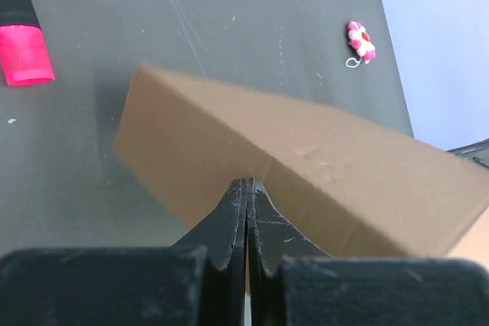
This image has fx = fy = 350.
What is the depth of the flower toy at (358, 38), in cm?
55.3
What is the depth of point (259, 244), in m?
0.08
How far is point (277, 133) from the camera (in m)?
0.17
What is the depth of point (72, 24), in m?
0.24
